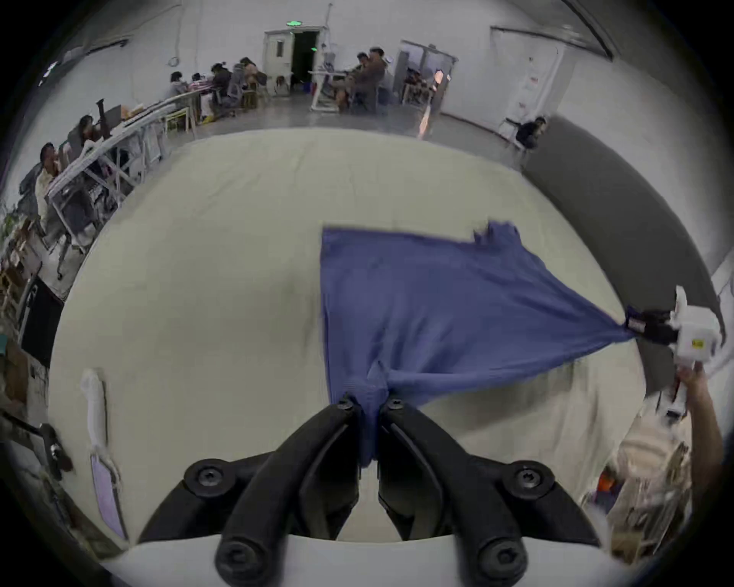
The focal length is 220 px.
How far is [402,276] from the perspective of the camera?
1.179 feet

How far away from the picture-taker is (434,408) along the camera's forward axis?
26.2 centimetres

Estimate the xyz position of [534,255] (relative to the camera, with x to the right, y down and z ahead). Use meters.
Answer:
(0.462, -0.108, 0.481)

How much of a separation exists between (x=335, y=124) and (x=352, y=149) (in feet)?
8.919

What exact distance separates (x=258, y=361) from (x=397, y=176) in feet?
1.984

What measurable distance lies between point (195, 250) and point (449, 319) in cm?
48.1

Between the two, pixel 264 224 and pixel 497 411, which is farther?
pixel 264 224

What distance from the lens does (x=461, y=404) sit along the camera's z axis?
268 millimetres

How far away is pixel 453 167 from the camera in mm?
753

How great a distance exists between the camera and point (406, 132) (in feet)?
9.182

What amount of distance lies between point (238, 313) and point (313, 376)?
0.147 m

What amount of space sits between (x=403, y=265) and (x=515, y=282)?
253 millimetres

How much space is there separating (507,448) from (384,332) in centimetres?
27.3

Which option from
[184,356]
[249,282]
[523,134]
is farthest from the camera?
[523,134]

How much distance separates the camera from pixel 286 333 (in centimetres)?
28.8

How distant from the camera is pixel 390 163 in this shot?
64.3 cm

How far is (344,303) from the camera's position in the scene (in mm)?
318

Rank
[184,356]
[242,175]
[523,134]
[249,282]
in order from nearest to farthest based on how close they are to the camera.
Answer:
1. [184,356]
2. [249,282]
3. [242,175]
4. [523,134]

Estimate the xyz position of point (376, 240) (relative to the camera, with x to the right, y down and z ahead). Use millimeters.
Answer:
(17, -103, 407)

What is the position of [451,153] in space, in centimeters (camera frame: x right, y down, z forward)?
(41.4, -69.3, 87.5)

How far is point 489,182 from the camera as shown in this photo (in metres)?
0.749

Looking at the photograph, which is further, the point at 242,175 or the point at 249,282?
the point at 242,175

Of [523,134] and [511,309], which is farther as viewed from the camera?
[523,134]
